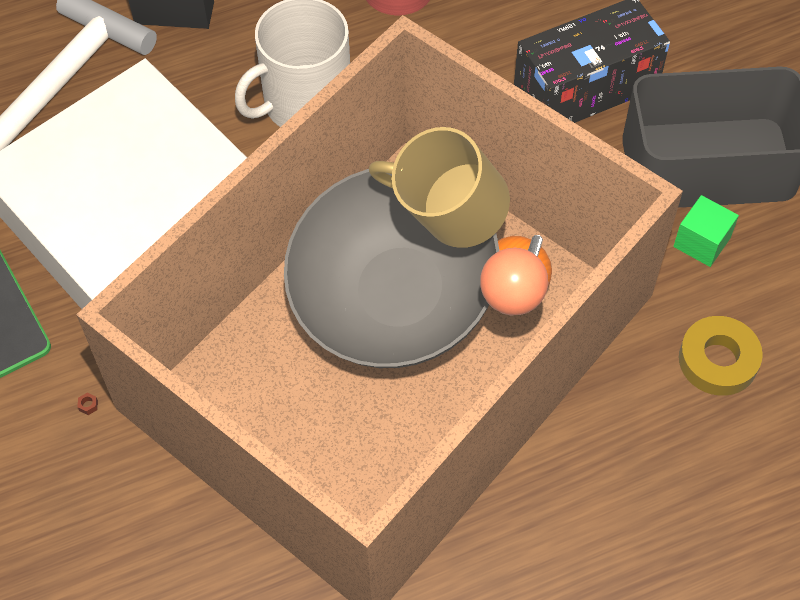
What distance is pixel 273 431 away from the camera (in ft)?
4.00

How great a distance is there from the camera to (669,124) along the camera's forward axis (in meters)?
1.38

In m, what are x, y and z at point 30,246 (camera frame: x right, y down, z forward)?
(-0.346, -0.050, 1.299)

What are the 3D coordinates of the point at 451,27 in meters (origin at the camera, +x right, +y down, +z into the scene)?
(0.054, -0.286, 1.454)

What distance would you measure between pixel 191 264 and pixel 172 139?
0.598 feet

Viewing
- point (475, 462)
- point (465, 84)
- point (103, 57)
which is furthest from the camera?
point (103, 57)

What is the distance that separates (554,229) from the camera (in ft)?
4.26

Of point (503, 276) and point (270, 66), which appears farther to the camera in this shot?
point (270, 66)

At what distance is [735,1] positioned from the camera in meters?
1.47

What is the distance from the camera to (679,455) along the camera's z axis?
120.6cm

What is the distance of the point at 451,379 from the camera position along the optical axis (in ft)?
4.08

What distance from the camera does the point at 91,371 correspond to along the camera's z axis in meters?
1.25

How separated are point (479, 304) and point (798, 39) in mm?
494

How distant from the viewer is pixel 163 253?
1.12 metres

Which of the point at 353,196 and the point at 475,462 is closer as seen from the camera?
the point at 475,462

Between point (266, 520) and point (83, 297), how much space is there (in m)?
0.27

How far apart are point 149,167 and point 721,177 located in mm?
533
